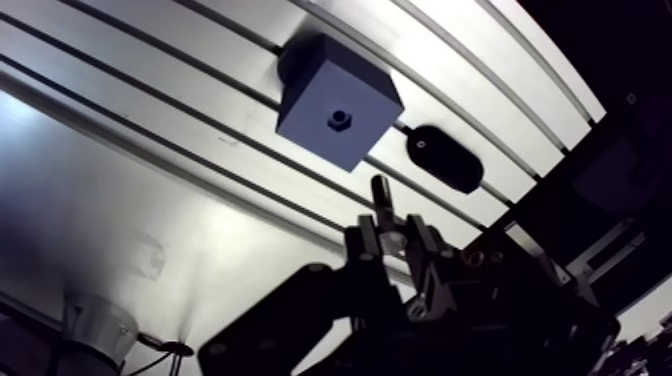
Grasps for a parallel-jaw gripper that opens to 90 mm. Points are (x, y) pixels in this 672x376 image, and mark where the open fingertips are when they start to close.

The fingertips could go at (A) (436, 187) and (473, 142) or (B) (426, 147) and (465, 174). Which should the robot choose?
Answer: A

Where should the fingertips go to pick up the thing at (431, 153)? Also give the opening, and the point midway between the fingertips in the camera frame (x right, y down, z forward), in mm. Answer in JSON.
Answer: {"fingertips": [[433, 190], [468, 132]], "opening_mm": 79, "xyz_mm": [138, -31, 393]}

